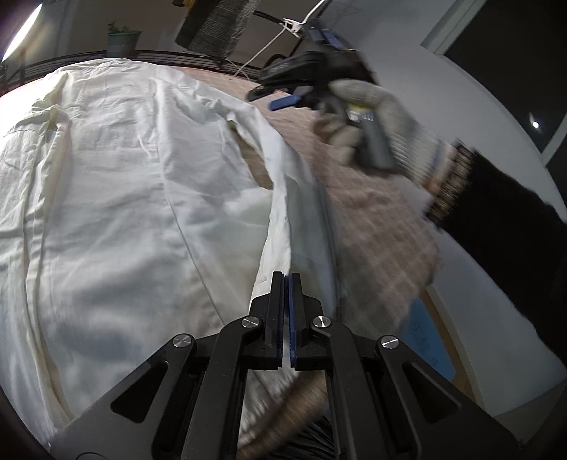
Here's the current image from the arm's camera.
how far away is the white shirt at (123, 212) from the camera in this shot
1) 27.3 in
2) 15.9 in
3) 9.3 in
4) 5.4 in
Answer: 4
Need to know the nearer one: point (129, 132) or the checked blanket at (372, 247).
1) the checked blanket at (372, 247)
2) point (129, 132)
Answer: 2
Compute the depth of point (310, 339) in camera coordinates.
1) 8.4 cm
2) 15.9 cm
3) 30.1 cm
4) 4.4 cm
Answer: 1
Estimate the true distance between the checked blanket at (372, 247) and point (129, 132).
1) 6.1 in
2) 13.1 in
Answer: 2
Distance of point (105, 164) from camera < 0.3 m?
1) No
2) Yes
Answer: 2
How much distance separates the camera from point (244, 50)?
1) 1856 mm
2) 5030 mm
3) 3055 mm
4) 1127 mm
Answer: 4
